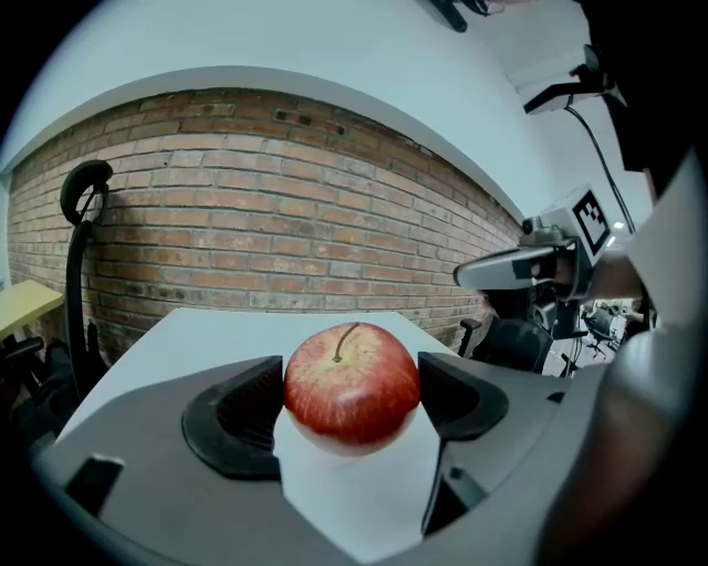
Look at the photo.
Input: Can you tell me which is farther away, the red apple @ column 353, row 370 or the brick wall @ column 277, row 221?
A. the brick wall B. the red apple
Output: A. the brick wall
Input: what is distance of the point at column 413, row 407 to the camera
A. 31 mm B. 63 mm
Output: B. 63 mm
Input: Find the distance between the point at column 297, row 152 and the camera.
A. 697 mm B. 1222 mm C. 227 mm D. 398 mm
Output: D. 398 mm
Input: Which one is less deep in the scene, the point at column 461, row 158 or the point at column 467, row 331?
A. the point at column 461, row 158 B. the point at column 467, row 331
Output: A. the point at column 461, row 158
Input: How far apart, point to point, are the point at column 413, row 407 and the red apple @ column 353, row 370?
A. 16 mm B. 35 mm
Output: B. 35 mm
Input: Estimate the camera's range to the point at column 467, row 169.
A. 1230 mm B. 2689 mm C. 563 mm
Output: C. 563 mm
